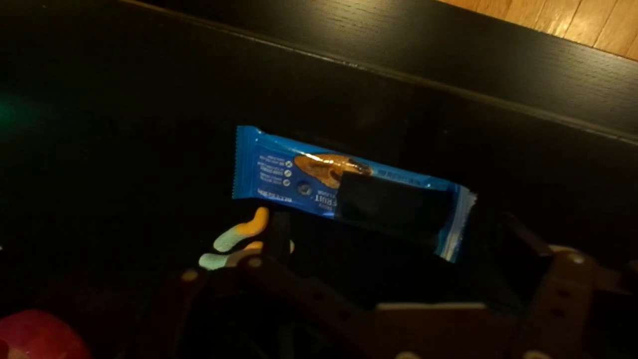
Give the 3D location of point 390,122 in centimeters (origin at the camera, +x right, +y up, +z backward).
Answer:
(3.9, 3.4, -20.7)

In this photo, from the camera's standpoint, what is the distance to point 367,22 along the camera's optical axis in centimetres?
46.7

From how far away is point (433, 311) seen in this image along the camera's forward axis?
3.74 inches

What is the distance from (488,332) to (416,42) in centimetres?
43.9

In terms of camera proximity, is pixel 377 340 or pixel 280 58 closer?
pixel 377 340

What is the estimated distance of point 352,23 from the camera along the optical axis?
0.47m

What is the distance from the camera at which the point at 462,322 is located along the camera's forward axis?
0.09 m

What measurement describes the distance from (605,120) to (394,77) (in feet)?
1.20

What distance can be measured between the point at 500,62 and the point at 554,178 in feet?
0.99

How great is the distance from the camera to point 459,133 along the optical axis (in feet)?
0.66

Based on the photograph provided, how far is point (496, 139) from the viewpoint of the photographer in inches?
7.74

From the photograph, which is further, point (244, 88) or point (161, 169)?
point (161, 169)

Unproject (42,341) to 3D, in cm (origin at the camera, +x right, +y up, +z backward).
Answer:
(-24.5, -14.1, -32.2)

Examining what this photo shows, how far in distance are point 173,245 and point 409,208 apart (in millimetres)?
182

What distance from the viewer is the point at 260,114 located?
0.739 ft

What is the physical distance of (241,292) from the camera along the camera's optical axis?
0.11 meters

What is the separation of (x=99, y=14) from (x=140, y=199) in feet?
0.42

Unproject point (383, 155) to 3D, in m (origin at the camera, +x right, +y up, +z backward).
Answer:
(0.036, 0.015, -0.215)

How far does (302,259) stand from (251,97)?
0.373 ft

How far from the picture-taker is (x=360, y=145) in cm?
21.6

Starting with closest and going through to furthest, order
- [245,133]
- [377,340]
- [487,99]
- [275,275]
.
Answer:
[377,340] < [275,275] < [487,99] < [245,133]

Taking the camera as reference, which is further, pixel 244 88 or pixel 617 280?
pixel 244 88

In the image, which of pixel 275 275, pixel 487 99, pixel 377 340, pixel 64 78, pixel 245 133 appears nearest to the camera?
pixel 377 340
